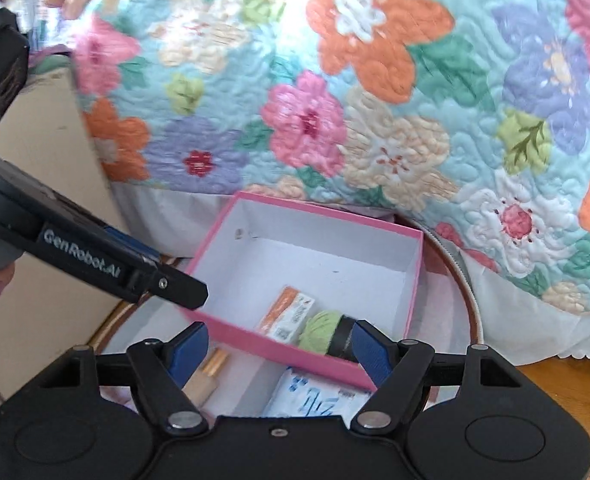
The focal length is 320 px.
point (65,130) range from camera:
32.5 centimetres.
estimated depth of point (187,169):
48.8 centimetres.
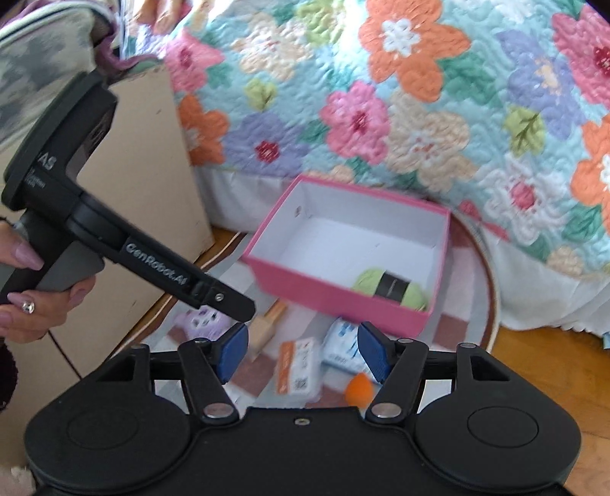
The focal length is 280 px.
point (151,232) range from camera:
45.0 centimetres.
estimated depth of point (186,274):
14.2 centimetres.
